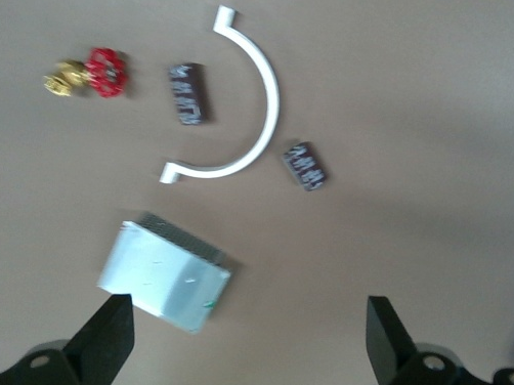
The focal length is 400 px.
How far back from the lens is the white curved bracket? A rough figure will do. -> 43cm
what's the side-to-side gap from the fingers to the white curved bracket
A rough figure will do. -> 10cm to the left
